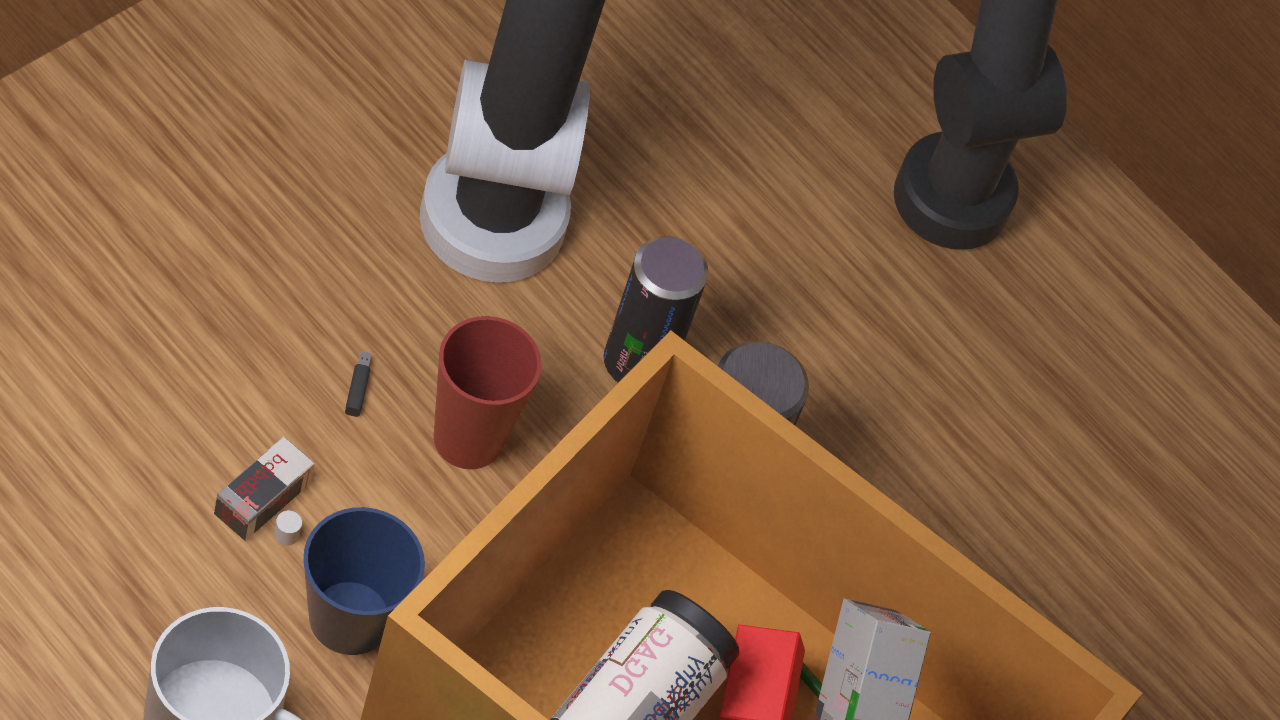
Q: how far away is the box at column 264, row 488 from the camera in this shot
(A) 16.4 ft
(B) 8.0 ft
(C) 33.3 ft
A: B
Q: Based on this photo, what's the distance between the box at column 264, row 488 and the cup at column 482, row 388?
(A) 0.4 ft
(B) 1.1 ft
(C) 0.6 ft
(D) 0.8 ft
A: C
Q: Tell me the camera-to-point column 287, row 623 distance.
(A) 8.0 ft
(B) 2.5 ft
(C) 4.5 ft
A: A
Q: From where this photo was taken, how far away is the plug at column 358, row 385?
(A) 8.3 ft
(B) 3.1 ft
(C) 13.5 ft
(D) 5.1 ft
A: A
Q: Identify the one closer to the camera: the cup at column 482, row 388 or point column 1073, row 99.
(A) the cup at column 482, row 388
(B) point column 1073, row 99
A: A
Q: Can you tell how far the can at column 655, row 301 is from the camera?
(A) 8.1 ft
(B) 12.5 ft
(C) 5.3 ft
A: A
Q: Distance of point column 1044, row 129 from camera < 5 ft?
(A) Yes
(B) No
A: B
